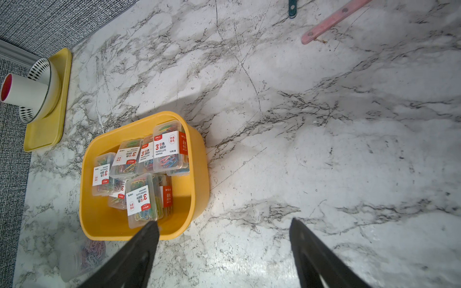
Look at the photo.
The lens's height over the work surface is 244 mm.
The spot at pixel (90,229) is 60 mm above the work surface.
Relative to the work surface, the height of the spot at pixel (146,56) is 0 mm.
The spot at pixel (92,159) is 55 mm above the work surface.
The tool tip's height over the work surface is 149 mm.
